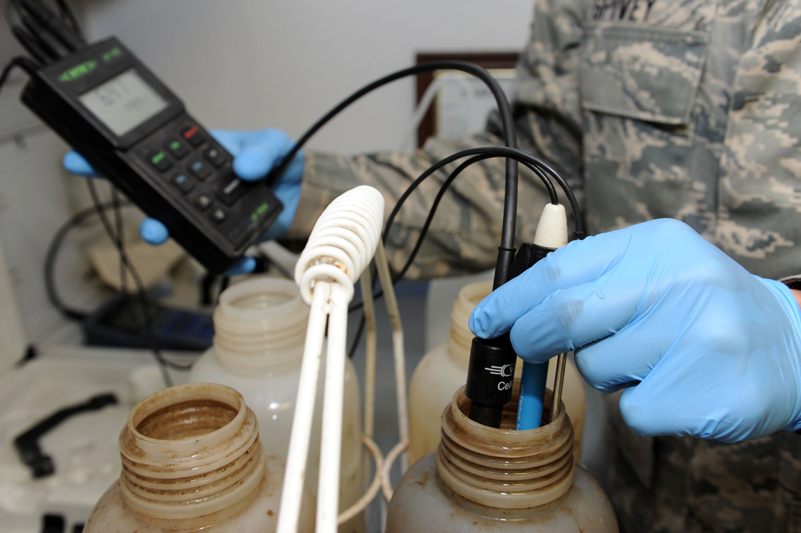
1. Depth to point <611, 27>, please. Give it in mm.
627 millimetres.
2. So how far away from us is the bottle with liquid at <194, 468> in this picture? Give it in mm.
321 millimetres.
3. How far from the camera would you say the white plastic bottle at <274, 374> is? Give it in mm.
444 millimetres.
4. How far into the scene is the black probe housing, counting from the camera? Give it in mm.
343 millimetres.
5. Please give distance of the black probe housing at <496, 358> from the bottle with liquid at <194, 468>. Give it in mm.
138 millimetres.
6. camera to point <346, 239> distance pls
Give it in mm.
268 millimetres.
